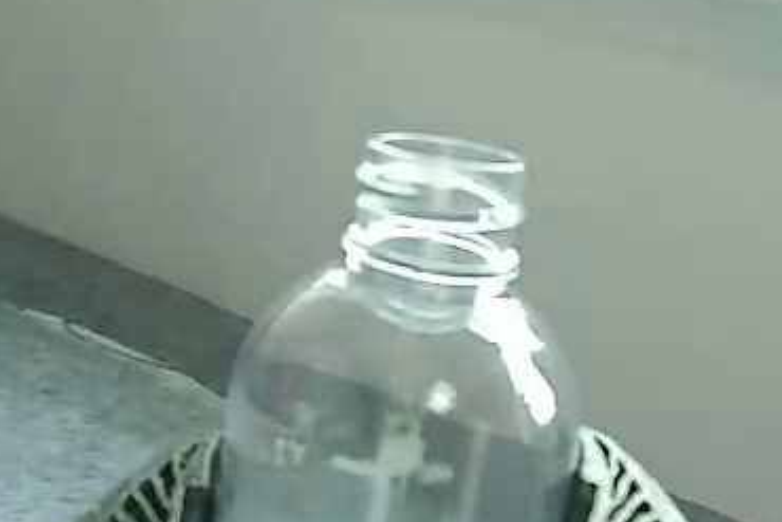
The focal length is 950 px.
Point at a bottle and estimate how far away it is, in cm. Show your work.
Location: (400, 434)
Edge pixels: (226, 446), (567, 488)
Size in the image = sqrt((567 - 226)^2 + (488 - 446)^2) = 344 px
Real size ≈ 4.4 cm
Distance = focal length * real size / size in the image = 950 * 4.4 / 344 = 12.2 cm
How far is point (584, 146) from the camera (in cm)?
47.1
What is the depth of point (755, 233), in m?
0.439
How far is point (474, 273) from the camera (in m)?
0.119
